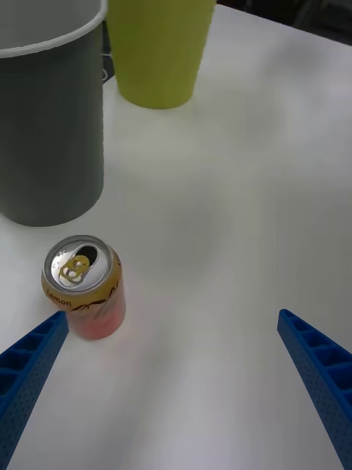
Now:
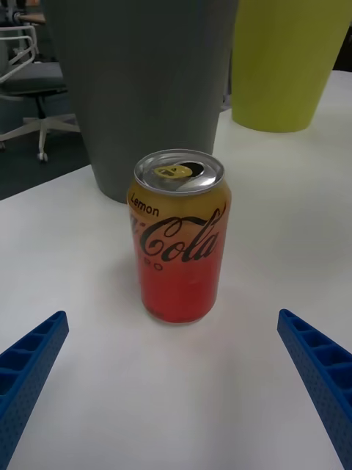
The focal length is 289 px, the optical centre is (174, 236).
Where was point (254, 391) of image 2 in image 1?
[157, 371]
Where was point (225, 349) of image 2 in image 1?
[136, 348]
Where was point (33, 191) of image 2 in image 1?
out of view
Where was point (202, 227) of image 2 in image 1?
[103, 303]
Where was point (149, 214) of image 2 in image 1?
[64, 305]
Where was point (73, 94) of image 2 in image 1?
out of view
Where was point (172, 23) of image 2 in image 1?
[42, 100]
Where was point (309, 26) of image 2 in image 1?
[178, 16]
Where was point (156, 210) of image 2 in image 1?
[69, 302]
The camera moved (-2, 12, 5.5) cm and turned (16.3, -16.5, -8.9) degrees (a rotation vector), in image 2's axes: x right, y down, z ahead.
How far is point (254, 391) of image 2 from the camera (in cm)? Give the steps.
Match in image 1: (157, 371)
Lens distortion: small
Without the rotation = (157, 371) rotated by (-16.3, 16.5, 8.9) degrees = (214, 495)
Shift in y = 495 - 391 = 104 px
Pixels from centre = 495 - 236 = 259 px
Depth = (focal length × move down - pixels from centre × move ahead) / shift = (289 × 12 - 259 × 5.5) / 104 = (3468 - 1424.5) / 104 = 2043.5 / 104 = 19.6 cm
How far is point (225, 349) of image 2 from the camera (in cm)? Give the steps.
Match in image 1: (136, 348)
Lens distortion: small
Without the rotation = (136, 348) rotated by (-16.3, 16.5, 8.9) degrees = (194, 455)
Shift in y = 455 - 349 = 106 px
Pixels from centre = 455 - 236 = 219 px
Depth = (focal length × move down - pixels from centre × move ahead) / shift = (289 × 12 - 219 × 5.5) / 106 = (3468 - 1204.5) / 106 = 2263.5 / 106 = 21.4 cm
